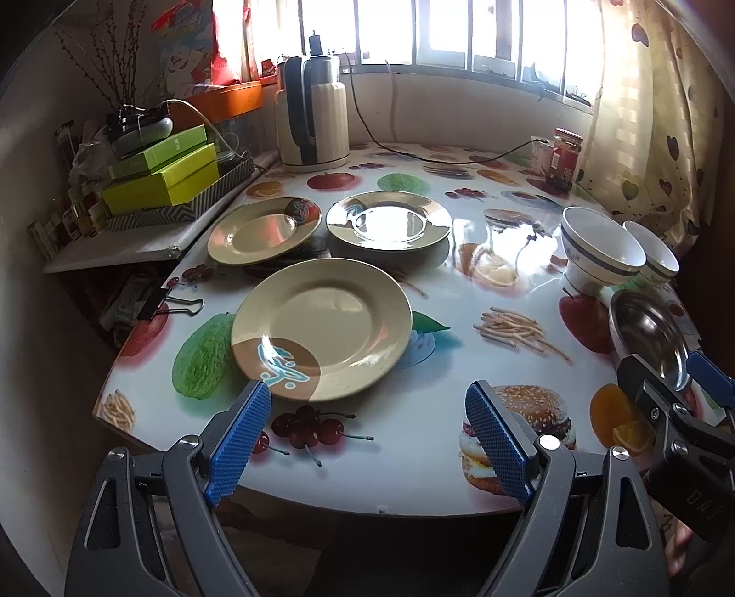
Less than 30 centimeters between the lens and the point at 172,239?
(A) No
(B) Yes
A
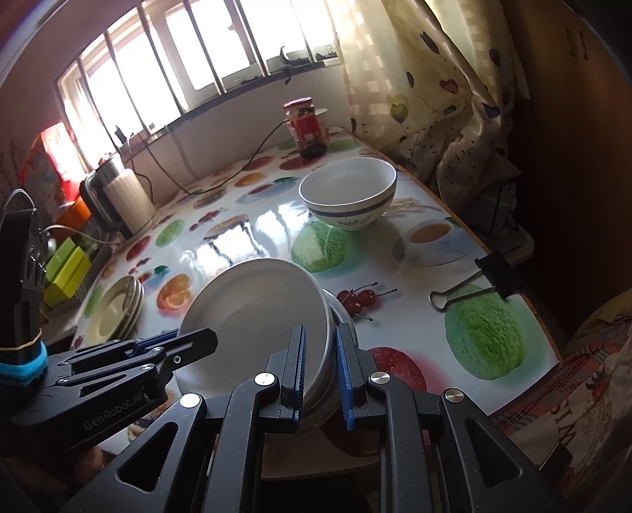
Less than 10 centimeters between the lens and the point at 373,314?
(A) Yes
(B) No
B
